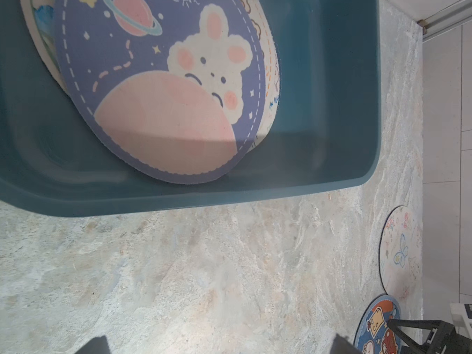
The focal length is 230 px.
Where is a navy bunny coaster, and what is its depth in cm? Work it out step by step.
Location: (170, 100)
Endpoints: (67, 87), (265, 87)
Apparent size = 265 − 67 = 198 px
True size ≈ 17.3 cm
Distance = focal length × true size / apparent size = 230 × 17.3 / 198 = 20.1 cm
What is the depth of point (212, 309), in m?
0.236
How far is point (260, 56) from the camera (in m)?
0.236
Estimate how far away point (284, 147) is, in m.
0.275
